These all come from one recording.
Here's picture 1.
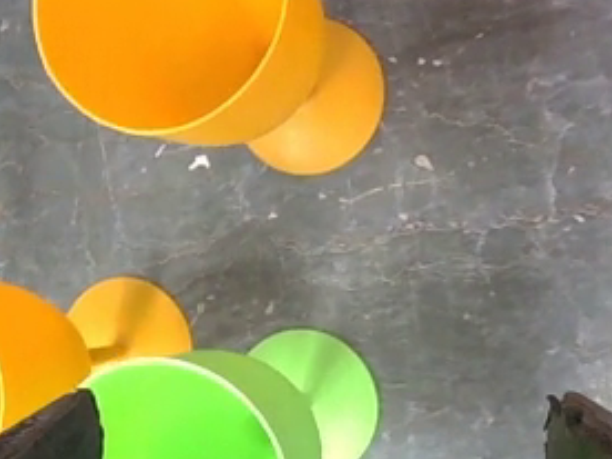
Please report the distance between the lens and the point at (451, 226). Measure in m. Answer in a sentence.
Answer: The range from the camera to the point at (451, 226) is 0.404 m.
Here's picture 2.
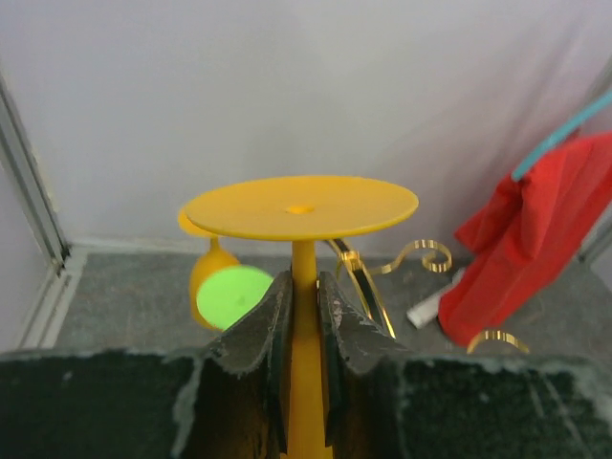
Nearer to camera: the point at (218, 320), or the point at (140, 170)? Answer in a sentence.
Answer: Of the point at (218, 320) and the point at (140, 170), the lower depth value goes to the point at (218, 320).
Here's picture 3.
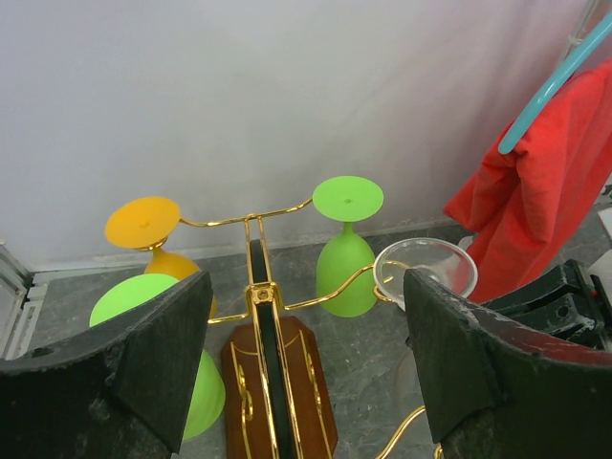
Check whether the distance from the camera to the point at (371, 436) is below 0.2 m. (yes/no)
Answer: no
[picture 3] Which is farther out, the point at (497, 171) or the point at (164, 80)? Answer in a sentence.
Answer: Comparing the point at (497, 171) with the point at (164, 80), the object at greater depth is the point at (164, 80).
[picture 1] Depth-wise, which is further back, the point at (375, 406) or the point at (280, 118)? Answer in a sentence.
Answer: Measured from the camera, the farther of the point at (375, 406) and the point at (280, 118) is the point at (375, 406).
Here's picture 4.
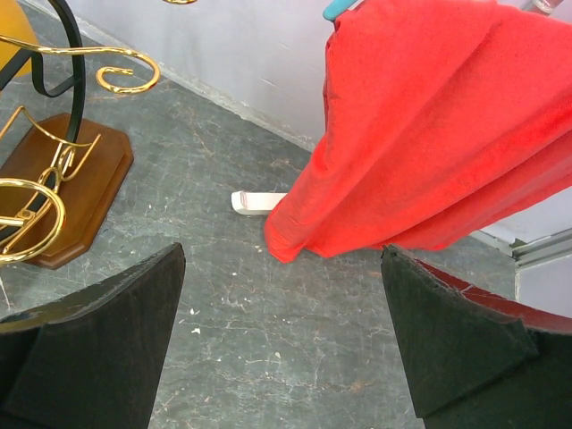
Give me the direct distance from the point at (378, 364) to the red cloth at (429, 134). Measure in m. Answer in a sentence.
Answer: From the point at (378, 364) to the red cloth at (429, 134) it is 0.342 m.
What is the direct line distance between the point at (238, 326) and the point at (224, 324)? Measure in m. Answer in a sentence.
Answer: A string stretched from the point at (238, 326) to the point at (224, 324) would measure 0.018 m.
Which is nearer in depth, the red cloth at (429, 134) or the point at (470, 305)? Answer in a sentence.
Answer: Out of the red cloth at (429, 134) and the point at (470, 305), closest to the camera is the point at (470, 305).
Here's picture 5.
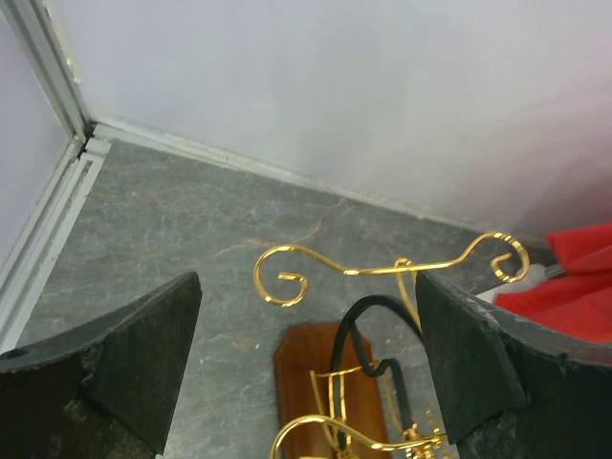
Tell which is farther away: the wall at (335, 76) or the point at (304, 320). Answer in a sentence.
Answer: Comparing the wall at (335, 76) with the point at (304, 320), the object at greater depth is the point at (304, 320).
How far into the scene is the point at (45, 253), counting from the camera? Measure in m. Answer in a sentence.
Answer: Judging by eye, the point at (45, 253) is 0.487 m from the camera.
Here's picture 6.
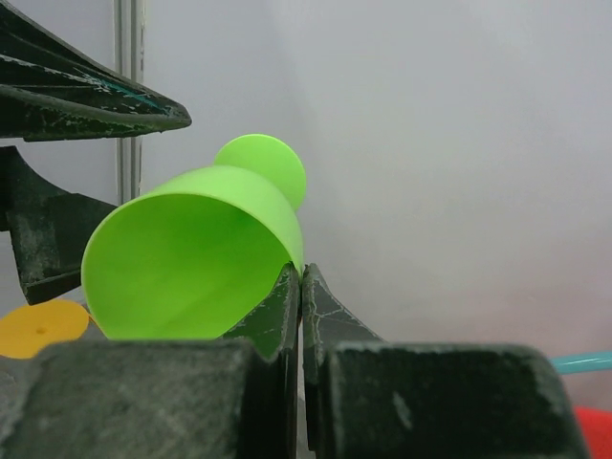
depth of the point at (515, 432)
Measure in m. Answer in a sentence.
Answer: The distance from the camera to the point at (515, 432) comes out to 0.030 m.
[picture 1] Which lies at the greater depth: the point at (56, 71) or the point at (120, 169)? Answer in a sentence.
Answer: Between the point at (56, 71) and the point at (120, 169), the greater distance from the camera belongs to the point at (120, 169).
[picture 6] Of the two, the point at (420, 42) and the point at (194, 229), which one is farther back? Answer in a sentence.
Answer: When the point at (420, 42) and the point at (194, 229) are compared by camera distance, the farther is the point at (420, 42).
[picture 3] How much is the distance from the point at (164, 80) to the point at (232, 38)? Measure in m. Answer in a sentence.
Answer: The segment joining the point at (164, 80) and the point at (232, 38) has a length of 0.096 m.
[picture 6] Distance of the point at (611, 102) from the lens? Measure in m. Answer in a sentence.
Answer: From the lens, the point at (611, 102) is about 0.309 m away.
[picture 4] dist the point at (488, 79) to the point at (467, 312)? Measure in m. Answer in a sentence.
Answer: As the crow flies, the point at (488, 79) to the point at (467, 312) is 0.246 m.
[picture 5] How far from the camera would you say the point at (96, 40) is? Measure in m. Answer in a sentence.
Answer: In camera coordinates, the point at (96, 40) has a depth of 0.455 m.
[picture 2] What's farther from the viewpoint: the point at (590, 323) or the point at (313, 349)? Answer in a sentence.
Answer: As for the point at (590, 323) and the point at (313, 349), the farther away is the point at (590, 323).
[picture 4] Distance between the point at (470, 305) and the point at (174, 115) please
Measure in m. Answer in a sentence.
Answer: distance from the point at (470, 305) to the point at (174, 115) is roughly 0.563 m
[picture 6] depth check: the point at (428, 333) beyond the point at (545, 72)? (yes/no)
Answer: yes
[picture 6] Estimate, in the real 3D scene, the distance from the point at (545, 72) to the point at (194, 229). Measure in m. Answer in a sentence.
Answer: The segment joining the point at (545, 72) and the point at (194, 229) has a length of 0.333 m.
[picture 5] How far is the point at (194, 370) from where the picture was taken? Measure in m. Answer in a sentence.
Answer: Measured from the camera, the point at (194, 370) is 0.468 m away.
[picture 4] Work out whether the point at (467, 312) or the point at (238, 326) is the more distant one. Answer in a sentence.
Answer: Ranking the point at (467, 312) and the point at (238, 326) by depth, the farther comes out as the point at (238, 326).
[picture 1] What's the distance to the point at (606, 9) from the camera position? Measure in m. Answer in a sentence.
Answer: The camera is separated from the point at (606, 9) by 0.389 m.
